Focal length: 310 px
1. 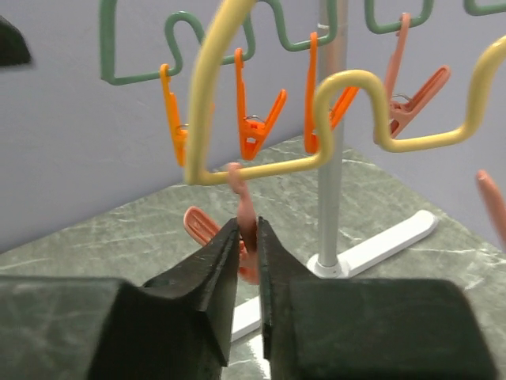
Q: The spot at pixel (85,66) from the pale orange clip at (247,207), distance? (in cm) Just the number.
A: 48.1
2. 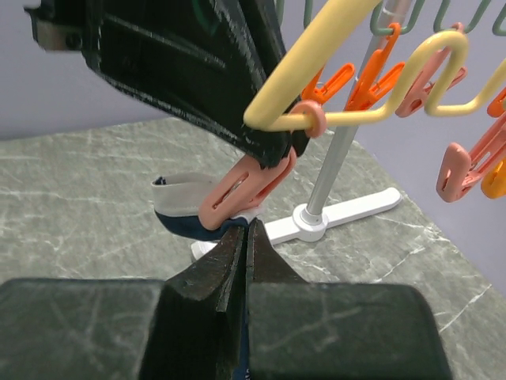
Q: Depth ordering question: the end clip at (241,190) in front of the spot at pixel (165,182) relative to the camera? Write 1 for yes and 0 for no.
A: 1
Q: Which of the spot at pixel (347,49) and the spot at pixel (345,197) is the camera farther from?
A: spot at pixel (347,49)
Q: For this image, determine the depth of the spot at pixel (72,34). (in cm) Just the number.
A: 11.7
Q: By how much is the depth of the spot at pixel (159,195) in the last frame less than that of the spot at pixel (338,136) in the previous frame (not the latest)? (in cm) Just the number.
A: 12.7
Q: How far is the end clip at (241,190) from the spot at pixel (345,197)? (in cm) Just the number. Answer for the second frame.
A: 46.1
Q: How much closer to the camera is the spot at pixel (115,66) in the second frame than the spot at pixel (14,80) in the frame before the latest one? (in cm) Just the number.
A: 33.0
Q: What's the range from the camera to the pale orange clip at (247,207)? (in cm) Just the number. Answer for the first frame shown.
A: 13.7
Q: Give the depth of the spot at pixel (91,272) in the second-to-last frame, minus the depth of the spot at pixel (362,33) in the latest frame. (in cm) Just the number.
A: -13.7
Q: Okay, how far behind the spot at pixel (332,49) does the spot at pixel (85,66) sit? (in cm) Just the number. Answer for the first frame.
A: 25.4
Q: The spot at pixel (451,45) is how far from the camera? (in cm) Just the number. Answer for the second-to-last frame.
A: 40.1
